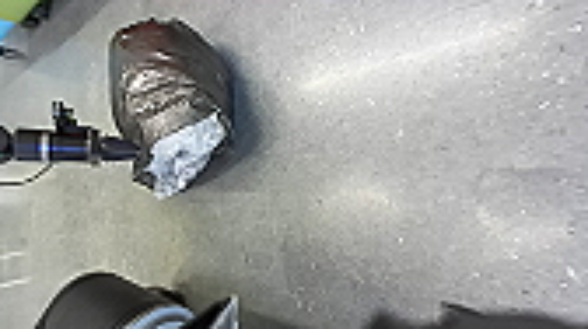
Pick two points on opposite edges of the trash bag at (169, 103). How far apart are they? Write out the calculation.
True size ≈ 21.5 cm
Endpoints: (118, 120), (228, 84)
Size in the image = √((228 − 118)² + (120 − 84)²) = 116 px
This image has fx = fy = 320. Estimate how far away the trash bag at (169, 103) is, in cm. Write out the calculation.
Depth = focal length × true size / size in the image = 320 × 21.5 / 116 = 59.3 cm
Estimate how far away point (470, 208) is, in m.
0.431
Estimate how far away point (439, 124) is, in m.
0.458
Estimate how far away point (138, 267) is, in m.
0.905
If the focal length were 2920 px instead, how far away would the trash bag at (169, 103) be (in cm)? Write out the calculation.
Depth = focal length × true size / size in the image = 2920 × 21.5 / 116 = 541.2 cm
